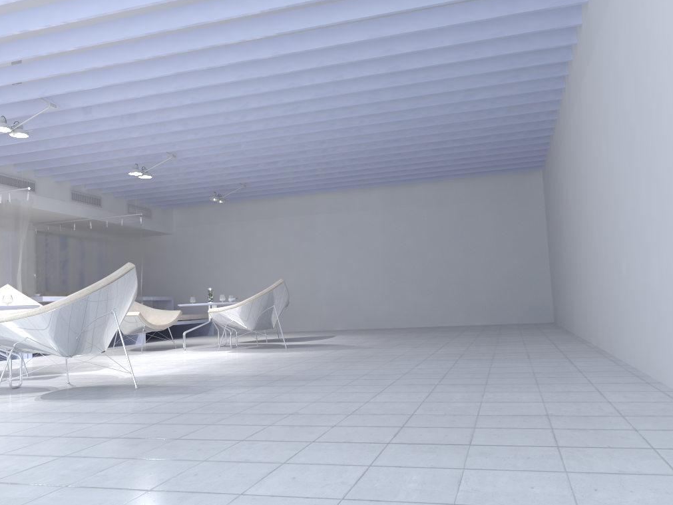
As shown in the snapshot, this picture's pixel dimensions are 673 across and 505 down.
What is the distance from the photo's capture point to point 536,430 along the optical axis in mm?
1937

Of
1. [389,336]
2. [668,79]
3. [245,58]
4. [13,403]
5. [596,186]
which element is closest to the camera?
[668,79]

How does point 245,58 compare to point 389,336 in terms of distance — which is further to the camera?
point 389,336

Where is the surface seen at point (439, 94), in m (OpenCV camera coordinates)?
(1.06, -1.64, 6.11)

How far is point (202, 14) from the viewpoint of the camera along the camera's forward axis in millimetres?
4140

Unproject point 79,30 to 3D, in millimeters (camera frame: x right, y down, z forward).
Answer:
(-1927, -1659, 4427)

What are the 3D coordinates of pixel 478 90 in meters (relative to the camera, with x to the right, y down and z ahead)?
(1.44, -1.65, 6.00)

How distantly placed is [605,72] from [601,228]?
1.13 meters

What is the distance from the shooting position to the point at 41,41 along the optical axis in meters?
4.52

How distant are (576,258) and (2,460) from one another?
5.30m

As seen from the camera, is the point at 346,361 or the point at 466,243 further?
the point at 466,243

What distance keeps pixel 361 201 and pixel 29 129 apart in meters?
5.65

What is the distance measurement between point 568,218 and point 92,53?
4921mm

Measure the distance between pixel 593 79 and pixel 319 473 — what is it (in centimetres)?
362

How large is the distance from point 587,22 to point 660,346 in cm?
252

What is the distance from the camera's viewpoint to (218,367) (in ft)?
15.1

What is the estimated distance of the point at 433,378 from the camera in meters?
3.37

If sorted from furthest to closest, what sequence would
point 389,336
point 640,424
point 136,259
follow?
point 136,259 → point 389,336 → point 640,424

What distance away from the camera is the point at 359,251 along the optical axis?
35.0 feet

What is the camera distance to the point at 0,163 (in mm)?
7661

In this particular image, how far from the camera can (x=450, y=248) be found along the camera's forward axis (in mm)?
10215

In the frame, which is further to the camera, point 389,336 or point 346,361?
point 389,336

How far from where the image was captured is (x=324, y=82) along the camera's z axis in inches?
211
